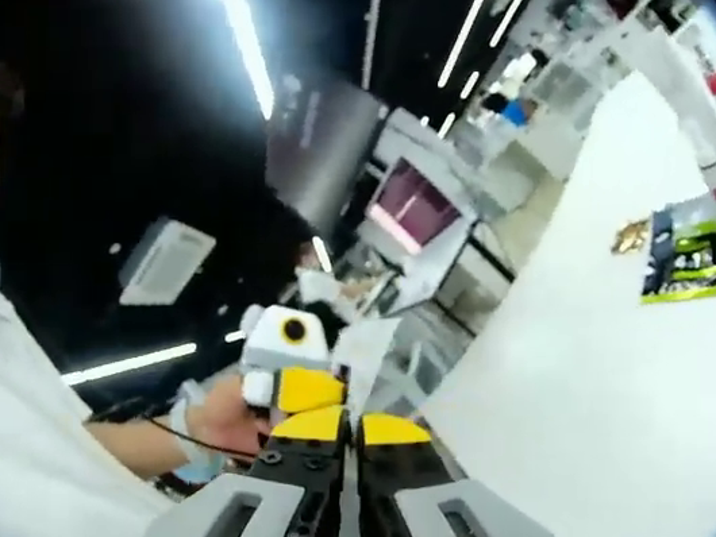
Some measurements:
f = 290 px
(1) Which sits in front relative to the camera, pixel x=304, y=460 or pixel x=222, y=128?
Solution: pixel x=304, y=460
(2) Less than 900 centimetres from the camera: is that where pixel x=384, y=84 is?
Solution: yes
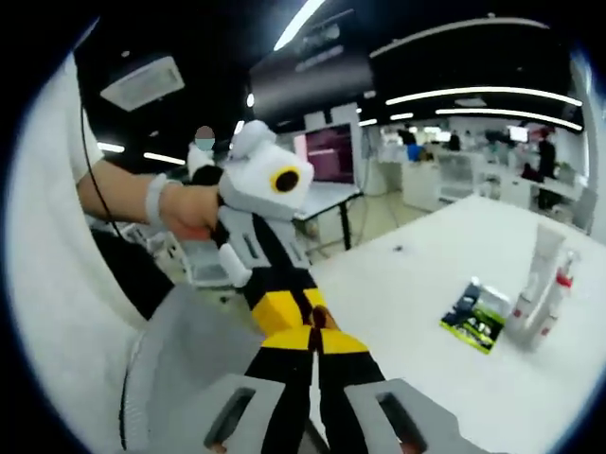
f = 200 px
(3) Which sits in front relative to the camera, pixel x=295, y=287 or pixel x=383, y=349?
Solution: pixel x=295, y=287
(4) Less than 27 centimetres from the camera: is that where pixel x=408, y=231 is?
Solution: no
